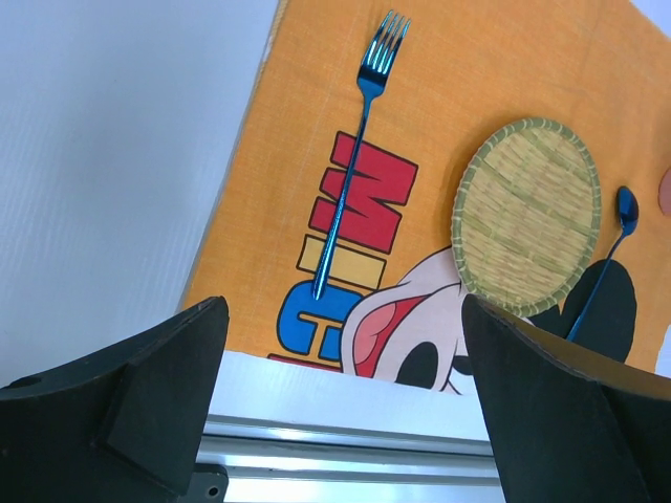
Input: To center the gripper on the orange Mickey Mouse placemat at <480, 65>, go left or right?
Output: right
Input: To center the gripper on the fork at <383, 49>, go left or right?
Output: right
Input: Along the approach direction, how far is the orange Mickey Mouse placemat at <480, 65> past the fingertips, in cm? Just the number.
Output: 25.9
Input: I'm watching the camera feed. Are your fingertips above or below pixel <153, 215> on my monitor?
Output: Below
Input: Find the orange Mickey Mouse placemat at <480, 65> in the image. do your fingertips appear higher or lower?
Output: Lower
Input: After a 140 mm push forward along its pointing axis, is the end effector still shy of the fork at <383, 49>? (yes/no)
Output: Yes
